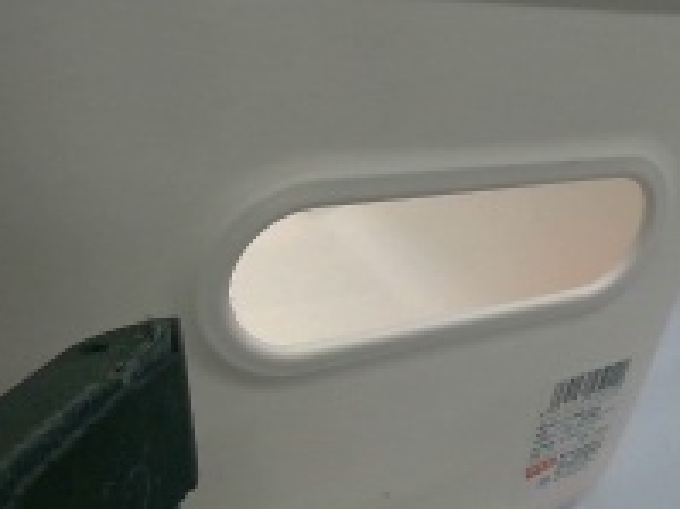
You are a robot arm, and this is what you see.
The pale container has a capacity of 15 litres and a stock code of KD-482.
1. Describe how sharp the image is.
The image is soft and slightly blurry, so the small print can't be read clearly.
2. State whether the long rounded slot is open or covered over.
Open, with light showing through
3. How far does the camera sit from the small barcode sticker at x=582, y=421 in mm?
About 189 mm.
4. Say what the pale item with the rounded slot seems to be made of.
It seems to be made of smooth, hard plastic.
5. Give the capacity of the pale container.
The pale container has a capacity of 15 litres.
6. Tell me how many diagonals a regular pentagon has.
A regular pentagon has five diagonals.
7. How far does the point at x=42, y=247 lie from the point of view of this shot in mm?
About 113 mm.
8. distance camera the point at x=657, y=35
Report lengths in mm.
About 134 mm.
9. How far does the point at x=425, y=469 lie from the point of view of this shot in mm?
About 170 mm.
